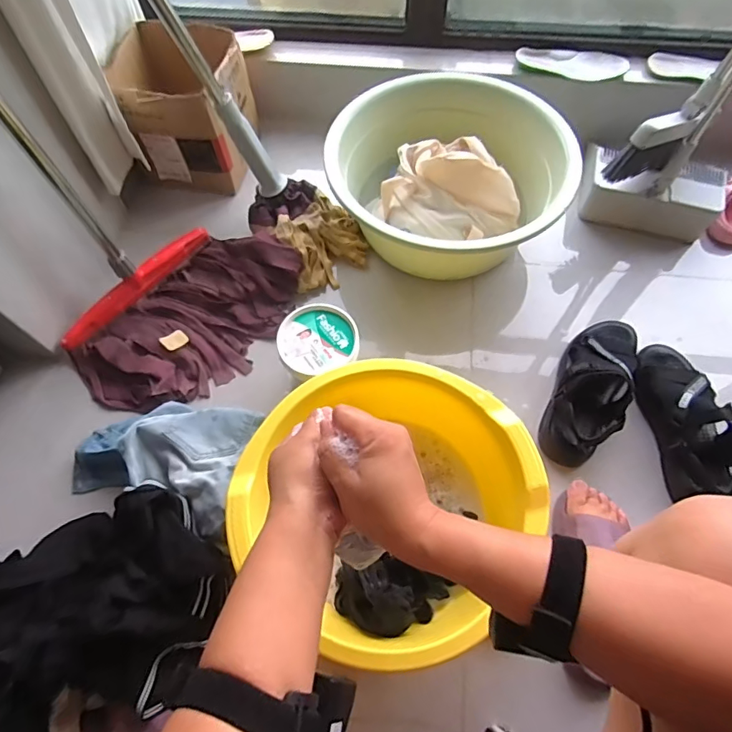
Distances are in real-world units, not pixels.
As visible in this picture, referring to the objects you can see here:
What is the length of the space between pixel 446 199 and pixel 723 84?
48.1 cm

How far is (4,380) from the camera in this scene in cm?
86.0

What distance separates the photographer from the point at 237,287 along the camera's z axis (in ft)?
3.089

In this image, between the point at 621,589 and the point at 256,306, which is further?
the point at 256,306

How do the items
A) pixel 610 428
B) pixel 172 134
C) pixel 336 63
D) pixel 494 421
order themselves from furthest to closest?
pixel 336 63 > pixel 172 134 > pixel 610 428 > pixel 494 421

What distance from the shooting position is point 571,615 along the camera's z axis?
0.938 ft

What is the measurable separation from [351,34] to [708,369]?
1.999 metres

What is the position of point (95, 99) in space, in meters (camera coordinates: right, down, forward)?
(-0.496, -0.488, 0.873)

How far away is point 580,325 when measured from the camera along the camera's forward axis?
1296 millimetres

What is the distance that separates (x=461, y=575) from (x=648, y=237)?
1.055 m

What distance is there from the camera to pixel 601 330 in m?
0.877

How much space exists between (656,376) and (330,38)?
3.344 feet

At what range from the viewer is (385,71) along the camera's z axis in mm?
1154

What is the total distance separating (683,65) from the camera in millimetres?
1012

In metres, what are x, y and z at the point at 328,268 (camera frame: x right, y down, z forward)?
(-0.078, -0.201, 0.981)

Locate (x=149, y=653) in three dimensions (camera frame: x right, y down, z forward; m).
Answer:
(-0.268, 0.357, 0.591)

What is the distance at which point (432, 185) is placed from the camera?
917 millimetres

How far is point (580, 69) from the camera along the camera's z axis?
3.472ft

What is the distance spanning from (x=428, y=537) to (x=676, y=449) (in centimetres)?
62.4

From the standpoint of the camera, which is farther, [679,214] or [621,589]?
[679,214]

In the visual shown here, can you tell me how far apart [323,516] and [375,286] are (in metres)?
0.757

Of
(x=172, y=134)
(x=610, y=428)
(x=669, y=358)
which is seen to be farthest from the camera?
(x=172, y=134)
